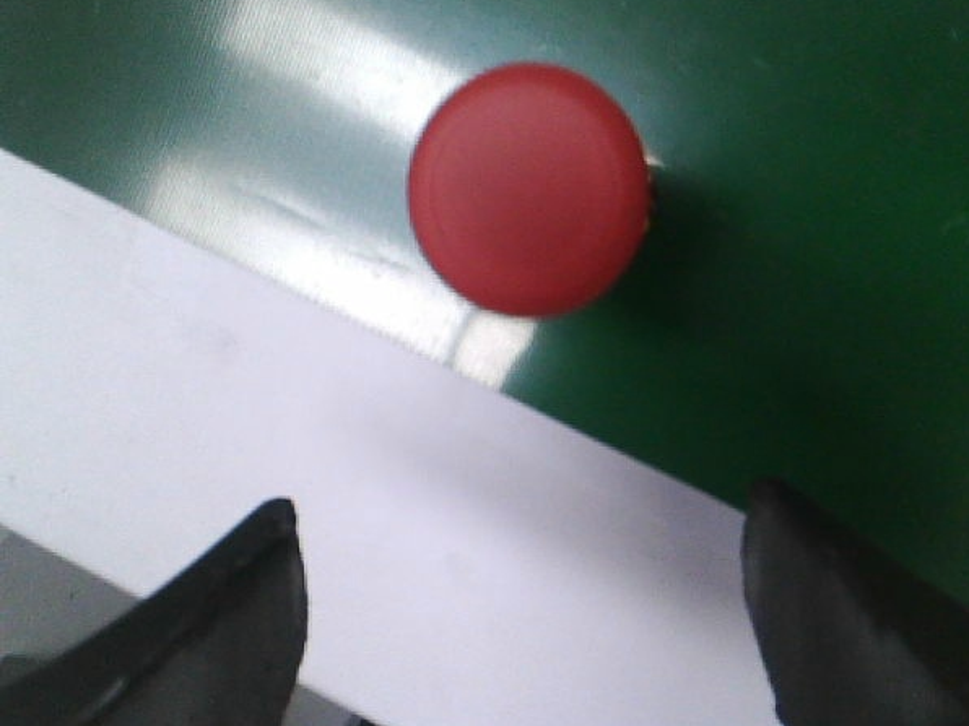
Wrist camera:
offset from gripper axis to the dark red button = 0.1 cm left and 5.2 cm up
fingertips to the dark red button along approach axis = 0.7 cm
